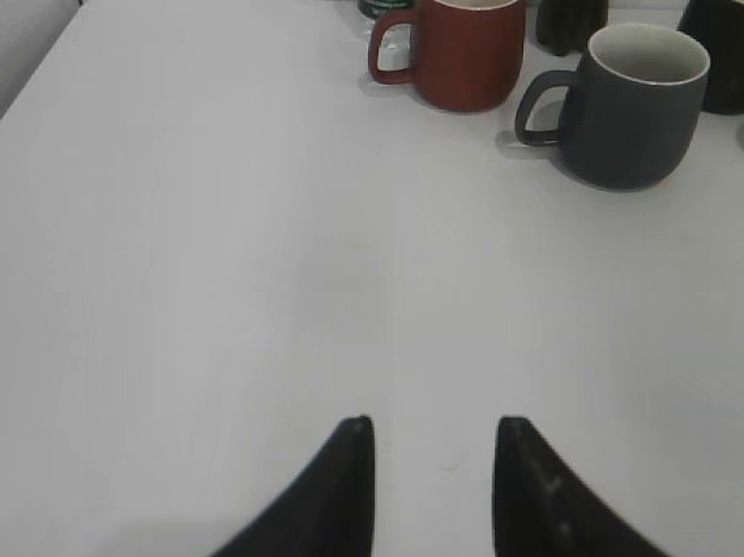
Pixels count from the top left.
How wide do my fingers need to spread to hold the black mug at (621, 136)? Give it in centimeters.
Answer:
9.6 centimeters
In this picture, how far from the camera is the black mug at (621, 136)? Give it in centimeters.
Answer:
42.0 centimeters
